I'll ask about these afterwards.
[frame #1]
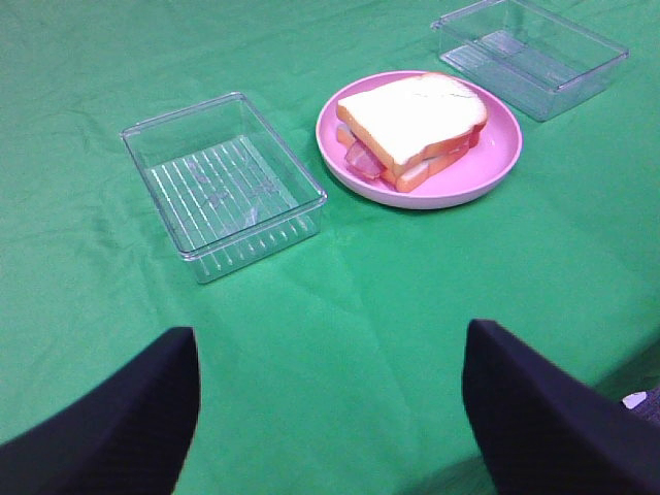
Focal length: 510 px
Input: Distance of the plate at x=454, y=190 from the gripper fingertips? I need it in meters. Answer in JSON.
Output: {"estimate_m": 0.410}
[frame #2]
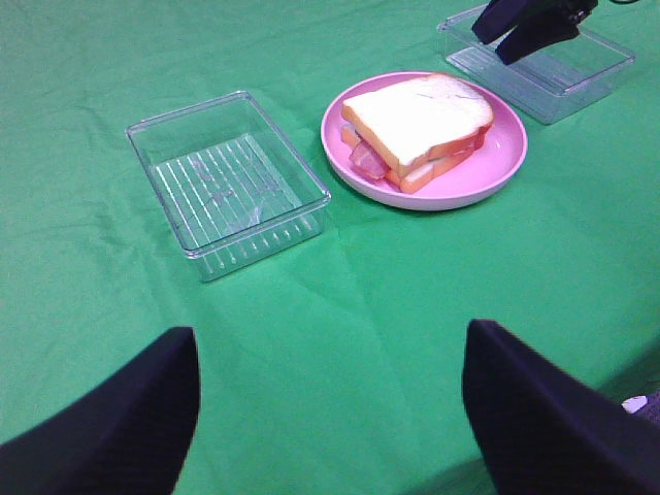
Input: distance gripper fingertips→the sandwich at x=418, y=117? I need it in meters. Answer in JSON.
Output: {"estimate_m": 0.432}
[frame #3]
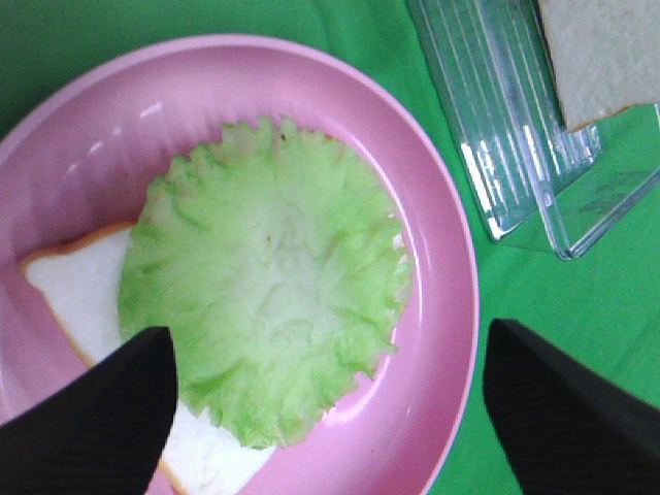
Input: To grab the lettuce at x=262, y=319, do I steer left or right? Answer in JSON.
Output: {"estimate": "left"}
